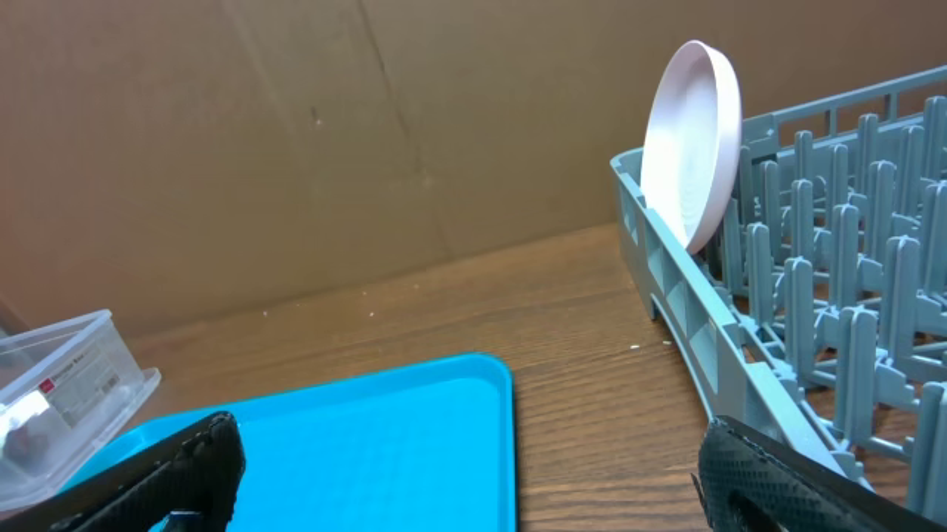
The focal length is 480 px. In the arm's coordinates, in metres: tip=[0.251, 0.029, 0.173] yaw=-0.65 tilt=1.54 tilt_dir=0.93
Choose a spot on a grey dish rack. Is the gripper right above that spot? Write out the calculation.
Grey dish rack: pixel (804, 308)
Going straight down, the gripper lands: below the image
Error right in the image ≈ 0.161 m
Error up in the image ≈ 0.166 m
Image right, in the arm's axes = (cos(yaw), sin(yaw)) = (cos(-0.65), sin(-0.65)) = (0.796, -0.605)
Image up, in the arm's axes = (-sin(yaw), cos(yaw)) = (0.605, 0.796)
Move = error right · image right + error up · image up = 0.161 · (0.796, -0.605) + 0.166 · (0.605, 0.796) = (0.229, 0.035) m
Goal = tip + move = (0.251, 0.029) + (0.229, 0.035) = (0.480, 0.064) m
Distance to move = √(0.229² + 0.035²) = 0.232 m
Lined up (within 0.02 m)? 0.232 ≥ 0.02, so no
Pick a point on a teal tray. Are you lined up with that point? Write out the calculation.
Teal tray: pixel (379, 449)
Going straight down, the gripper lands: below the image
Error right in the image ≈ -0.133 m
Error up in the image ≈ 0.198 m
Image right, in the arm's axes = (cos(yaw), sin(yaw)) = (cos(-0.65), sin(-0.65)) = (0.796, -0.605)
Image up, in the arm's axes = (-sin(yaw), cos(yaw)) = (0.605, 0.796)
Move = error right · image right + error up · image up = -0.133 · (0.796, -0.605) + 0.198 · (0.605, 0.796) = (0.014, 0.238) m
Goal = tip + move = (0.251, 0.029) + (0.014, 0.238) = (0.265, 0.267) m
Distance to move = √(0.014² + 0.238²) = 0.238 m
Lined up (within 0.02 m)? 0.238 ≥ 0.02, so no
